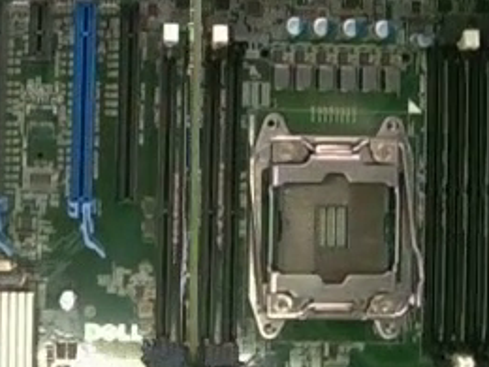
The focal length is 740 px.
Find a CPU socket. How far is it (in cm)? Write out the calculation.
Location: (333, 243)
Endpoints: (335, 136), (335, 319)
Span in pixels = 319 - 136 = 183 px
Real span ≈ 8.4 cm
Distance = focal length × real span / span in pixels = 740 × 8.4 / 183 = 34.0 cm
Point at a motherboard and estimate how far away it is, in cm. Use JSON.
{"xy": [128, 130], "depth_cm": 33.6}
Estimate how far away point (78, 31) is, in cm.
33.5
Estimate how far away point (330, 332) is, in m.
0.342
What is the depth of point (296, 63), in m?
0.346
